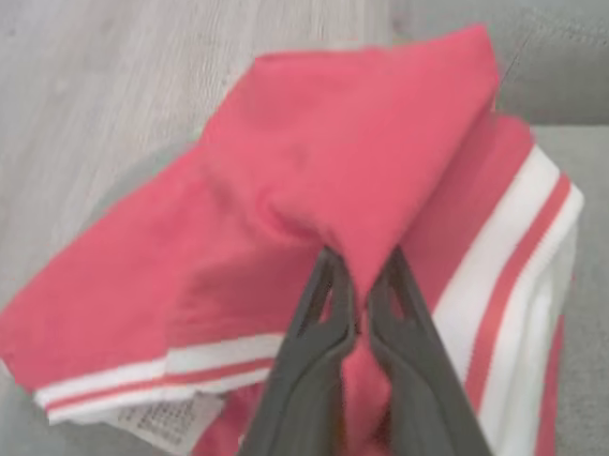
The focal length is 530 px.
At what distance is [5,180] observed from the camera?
0.762 m

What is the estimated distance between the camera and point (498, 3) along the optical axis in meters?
0.396

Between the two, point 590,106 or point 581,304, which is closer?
point 581,304

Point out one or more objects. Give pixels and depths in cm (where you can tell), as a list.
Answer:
- garment [337, 142]
- white label [171, 421]: 21.2 cm

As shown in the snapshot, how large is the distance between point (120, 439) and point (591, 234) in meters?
0.217

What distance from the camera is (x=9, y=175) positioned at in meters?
0.765

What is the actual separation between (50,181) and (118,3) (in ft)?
1.295

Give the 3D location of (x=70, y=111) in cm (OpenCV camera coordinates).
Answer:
(-35.3, -17.7, 82.1)

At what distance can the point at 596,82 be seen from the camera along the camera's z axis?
0.367 metres

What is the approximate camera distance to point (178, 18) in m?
0.920

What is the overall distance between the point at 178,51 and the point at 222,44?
0.072m

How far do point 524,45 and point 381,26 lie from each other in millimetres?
532

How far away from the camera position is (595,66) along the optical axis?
0.362 m

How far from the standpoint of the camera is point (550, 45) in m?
0.369

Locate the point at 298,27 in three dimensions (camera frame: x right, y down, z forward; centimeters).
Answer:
(-1.0, -34.3, 88.5)

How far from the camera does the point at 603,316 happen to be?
0.205 m
